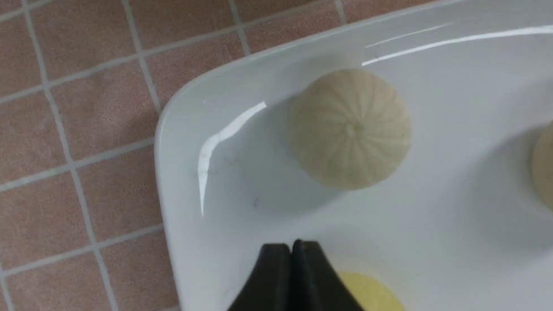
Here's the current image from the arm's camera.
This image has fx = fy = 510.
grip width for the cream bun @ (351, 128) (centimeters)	5
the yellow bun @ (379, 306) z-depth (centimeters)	20
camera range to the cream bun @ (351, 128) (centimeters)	19
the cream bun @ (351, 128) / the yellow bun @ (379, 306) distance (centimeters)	7
